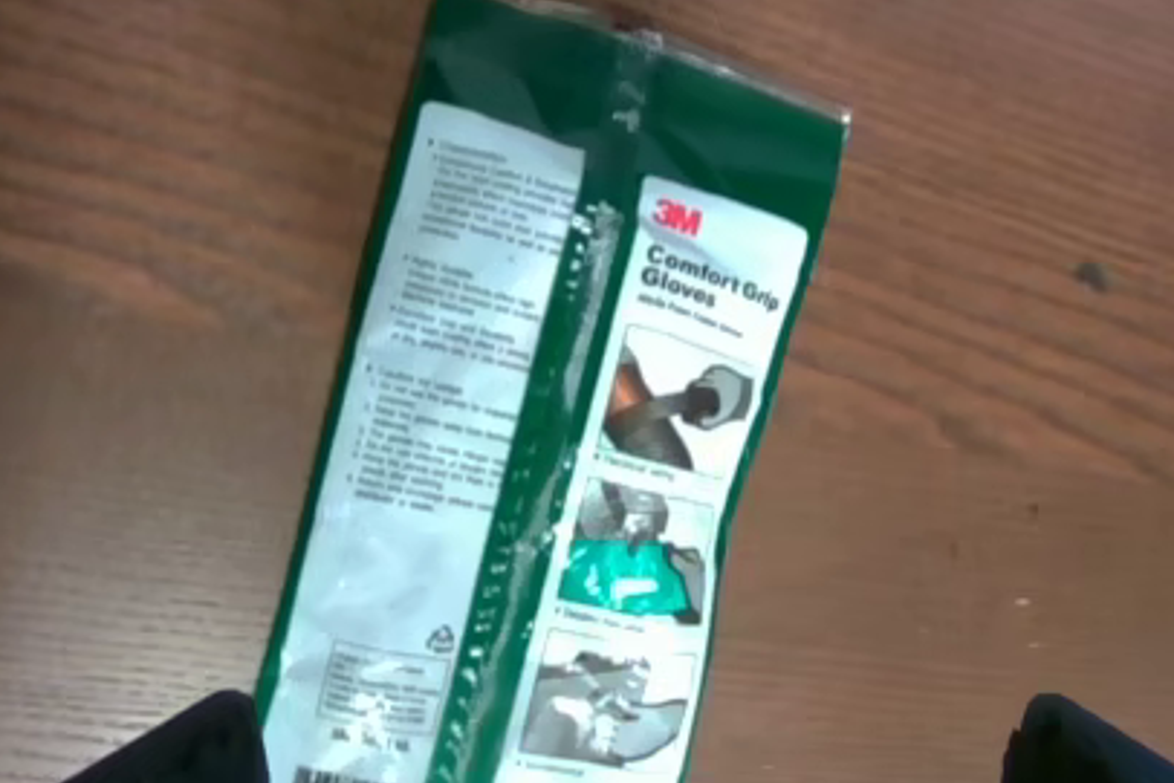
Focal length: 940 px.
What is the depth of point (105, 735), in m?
0.26
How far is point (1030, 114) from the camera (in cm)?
34.8
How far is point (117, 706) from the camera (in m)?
0.26
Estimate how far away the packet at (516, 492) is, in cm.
28.7
